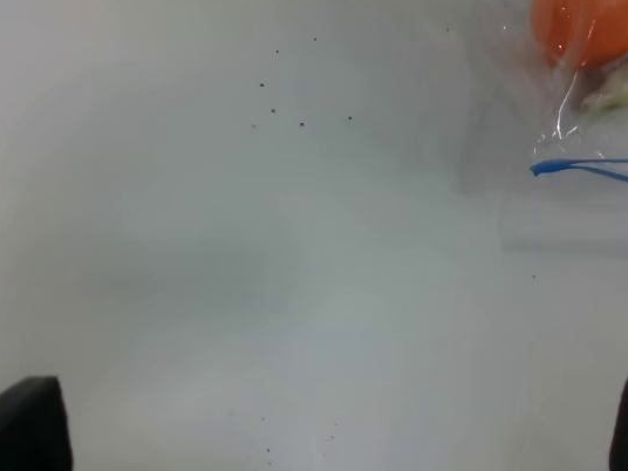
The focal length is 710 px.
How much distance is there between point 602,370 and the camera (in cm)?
34.2

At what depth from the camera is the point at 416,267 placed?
35.9 cm

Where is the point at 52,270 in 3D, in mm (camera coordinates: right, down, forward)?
(-135, 18, 369)

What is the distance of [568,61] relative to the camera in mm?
374

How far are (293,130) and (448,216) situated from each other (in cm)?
9.4

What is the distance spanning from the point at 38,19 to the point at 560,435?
354 millimetres

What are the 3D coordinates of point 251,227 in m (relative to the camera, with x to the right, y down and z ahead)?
(-0.033, -0.004, 0.369)

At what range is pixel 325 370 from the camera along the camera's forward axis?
0.35 meters

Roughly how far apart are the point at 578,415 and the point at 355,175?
0.16 metres

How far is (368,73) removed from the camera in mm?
389

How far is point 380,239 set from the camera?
0.36 m

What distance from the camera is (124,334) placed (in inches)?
14.11

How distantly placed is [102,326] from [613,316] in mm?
252

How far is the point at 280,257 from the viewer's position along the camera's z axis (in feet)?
1.20

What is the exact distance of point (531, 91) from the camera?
38.0 cm

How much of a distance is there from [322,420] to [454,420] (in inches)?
2.46

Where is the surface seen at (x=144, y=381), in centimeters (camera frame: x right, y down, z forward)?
(-8.3, 7.2, 35.2)

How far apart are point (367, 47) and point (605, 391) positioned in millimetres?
215
